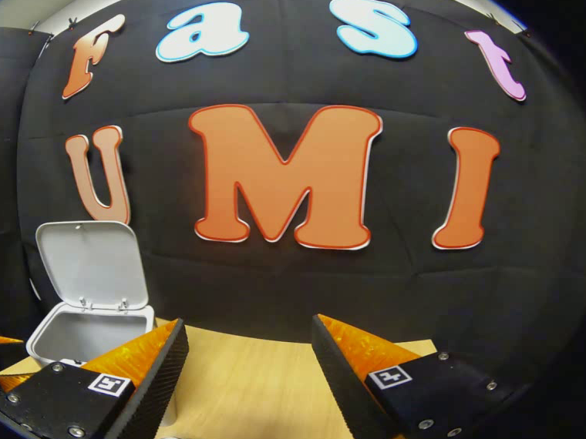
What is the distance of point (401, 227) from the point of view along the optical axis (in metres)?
0.489

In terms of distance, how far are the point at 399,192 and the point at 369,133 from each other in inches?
5.53

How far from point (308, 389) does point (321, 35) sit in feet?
3.220

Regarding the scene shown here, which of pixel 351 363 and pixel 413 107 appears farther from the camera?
pixel 413 107

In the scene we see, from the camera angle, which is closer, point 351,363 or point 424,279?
point 351,363

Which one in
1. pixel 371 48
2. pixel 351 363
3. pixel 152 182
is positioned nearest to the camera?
pixel 351 363

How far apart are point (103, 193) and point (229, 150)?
38.4 cm

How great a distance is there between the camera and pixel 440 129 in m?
0.413

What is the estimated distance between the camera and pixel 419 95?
394 mm

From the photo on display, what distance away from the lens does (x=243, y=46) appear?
386 mm

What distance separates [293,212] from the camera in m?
0.489

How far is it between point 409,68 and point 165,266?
77.4 centimetres

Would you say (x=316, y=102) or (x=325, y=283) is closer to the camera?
(x=316, y=102)

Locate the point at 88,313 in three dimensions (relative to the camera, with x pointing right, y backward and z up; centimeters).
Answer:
(-38.7, -33.1, -21.8)

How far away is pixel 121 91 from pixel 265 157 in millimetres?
419

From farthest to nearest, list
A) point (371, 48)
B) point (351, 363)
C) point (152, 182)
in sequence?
point (152, 182) → point (371, 48) → point (351, 363)

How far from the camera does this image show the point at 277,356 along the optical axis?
2.250 ft

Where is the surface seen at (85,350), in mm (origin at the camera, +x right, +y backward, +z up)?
(-446, -341, -353)

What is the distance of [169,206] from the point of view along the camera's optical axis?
51.3 centimetres

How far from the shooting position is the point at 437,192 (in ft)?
1.501

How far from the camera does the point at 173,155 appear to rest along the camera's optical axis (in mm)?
472

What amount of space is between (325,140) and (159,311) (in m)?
0.700

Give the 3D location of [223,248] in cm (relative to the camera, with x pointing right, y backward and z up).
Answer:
(-15.4, -53.5, -7.4)
